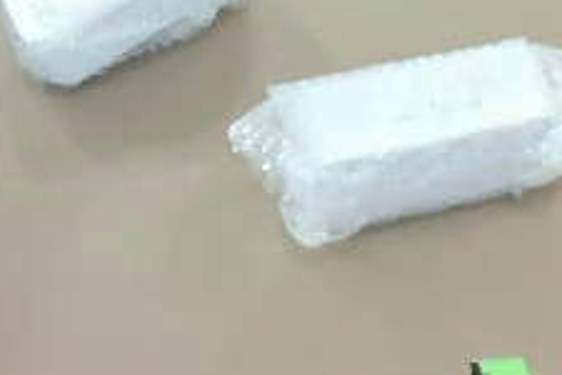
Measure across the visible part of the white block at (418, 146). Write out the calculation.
Actual size: about 8.1 cm
Edge pixels: (402, 62), (432, 212)
Size in pixels = sqrt((432 - 402)^2 + (212 - 62)^2) = 153 px
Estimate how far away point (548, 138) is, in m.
0.43
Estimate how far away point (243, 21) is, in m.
0.58
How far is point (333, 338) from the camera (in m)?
0.47
